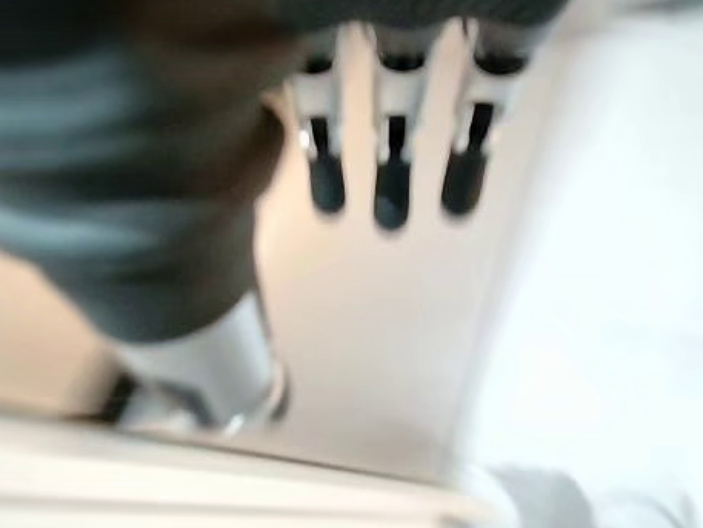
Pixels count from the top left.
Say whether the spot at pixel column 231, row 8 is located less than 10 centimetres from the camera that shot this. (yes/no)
Yes
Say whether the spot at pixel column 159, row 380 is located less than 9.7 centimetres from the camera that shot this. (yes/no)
No
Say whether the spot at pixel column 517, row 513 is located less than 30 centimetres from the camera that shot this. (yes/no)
No
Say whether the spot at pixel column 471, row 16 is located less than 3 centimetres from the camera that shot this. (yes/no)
No
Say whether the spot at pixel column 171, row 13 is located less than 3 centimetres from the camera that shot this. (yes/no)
No
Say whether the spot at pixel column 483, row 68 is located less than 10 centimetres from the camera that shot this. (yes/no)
No
